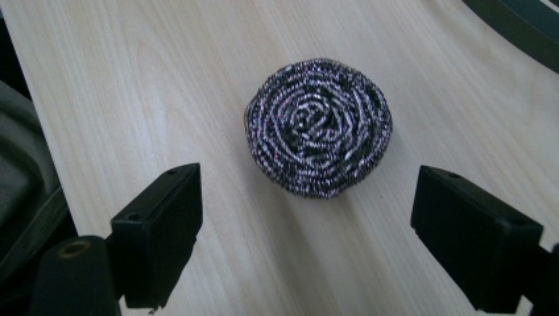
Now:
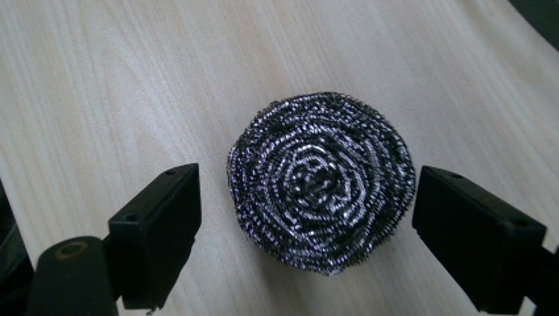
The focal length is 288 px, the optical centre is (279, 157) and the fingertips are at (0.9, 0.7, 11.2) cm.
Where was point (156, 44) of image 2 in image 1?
[181, 37]
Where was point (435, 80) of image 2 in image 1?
[408, 60]
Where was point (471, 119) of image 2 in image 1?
[438, 89]
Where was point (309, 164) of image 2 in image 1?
[309, 108]
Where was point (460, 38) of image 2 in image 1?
[426, 28]
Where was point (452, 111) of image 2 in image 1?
[423, 83]
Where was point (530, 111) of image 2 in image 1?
[485, 82]
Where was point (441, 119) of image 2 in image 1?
[414, 89]
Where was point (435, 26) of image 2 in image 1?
[405, 19]
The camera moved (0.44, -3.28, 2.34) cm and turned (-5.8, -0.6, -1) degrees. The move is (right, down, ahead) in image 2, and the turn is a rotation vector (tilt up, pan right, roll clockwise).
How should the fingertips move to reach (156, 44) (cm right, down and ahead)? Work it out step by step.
In image 1: (181, 37)
Lens distortion: small
Without the rotation = (181, 37) rotated by (5.8, 0.6, 1) degrees = (182, 0)
Parallax in y = 0 - 44 = -44 px
Pixels from centre = 0 - 157 = -157 px
Depth = (focal length × move down - pixels from centre × move ahead) / parallax = (288 × (-3.28) - (-157) × 2.34) / (-44) = (-944.64 - (-367.38)) / (-44) = -577.26 / (-44) = 13.1 cm
Right of the camera = (x - centre x) × depth / focal length = (156 - 279) × 13.1 / 288 = -5.6 cm
Down from the camera = (y - centre y) × depth / focal length = (44 - 157) × 13.1 / 288 = -5.1 cm
Offset = (right, down, depth) - fingertips = (-5.6, -5.1, 13.1) - (0.9, 0.7, 11.2) = (-6.5, -5.8, 1.9) cm
Would the fingertips close on that exact spot? no
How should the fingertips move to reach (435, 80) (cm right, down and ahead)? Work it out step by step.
In image 1: (408, 60)
Lens distortion: small
Without the rotation = (408, 60) rotated by (5.8, 0.6, 1) degrees = (419, 28)
Parallax in y = 28 - 80 = -52 px
Pixels from centre = 28 - 157 = -129 px
Depth = (focal length × move down - pixels from centre × move ahead) / parallax = (288 × (-3.28) - (-129) × 2.34) / (-52) = (-944.64 - (-301.86)) / (-52) = -642.78 / (-52) = 12.4 cm
Right of the camera = (x - centre x) × depth / focal length = (435 - 279) × 12.4 / 288 = 6.7 cm
Down from the camera = (y - centre y) × depth / focal length = (80 - 157) × 12.4 / 288 = -3.3 cm
Offset = (right, down, depth) - fingertips = (6.7, -3.3, 12.4) - (0.9, 0.7, 11.2) = (5.8, -4.0, 1.2) cm
Would the fingertips close on that exact spot? no
